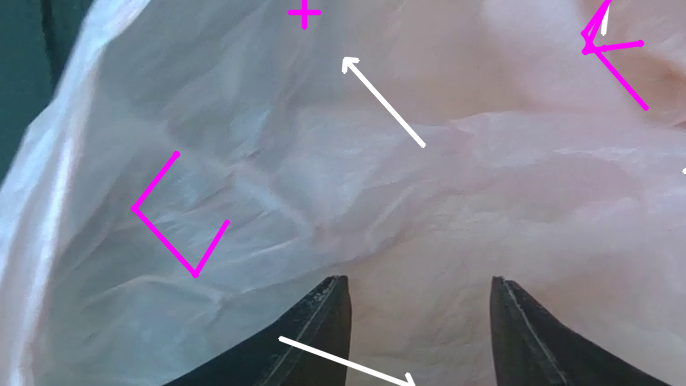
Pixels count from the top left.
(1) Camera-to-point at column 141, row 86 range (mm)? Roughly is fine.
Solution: 188 mm from the camera.
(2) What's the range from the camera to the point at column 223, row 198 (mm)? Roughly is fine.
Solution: Maybe 189 mm.
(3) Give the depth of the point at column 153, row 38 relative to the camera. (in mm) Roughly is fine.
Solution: About 184 mm.
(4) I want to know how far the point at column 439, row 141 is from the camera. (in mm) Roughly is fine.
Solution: The depth is 177 mm.
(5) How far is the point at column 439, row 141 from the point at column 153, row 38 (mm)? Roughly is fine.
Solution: About 91 mm apart.
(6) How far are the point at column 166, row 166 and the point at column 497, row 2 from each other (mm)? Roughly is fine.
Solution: About 114 mm.
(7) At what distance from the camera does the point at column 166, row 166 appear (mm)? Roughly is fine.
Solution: Estimated at 191 mm.
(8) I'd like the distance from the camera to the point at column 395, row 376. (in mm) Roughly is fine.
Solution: I'd say 181 mm.
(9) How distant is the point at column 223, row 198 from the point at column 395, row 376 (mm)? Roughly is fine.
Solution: 78 mm or so.
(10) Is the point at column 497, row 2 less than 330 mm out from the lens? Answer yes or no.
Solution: Yes
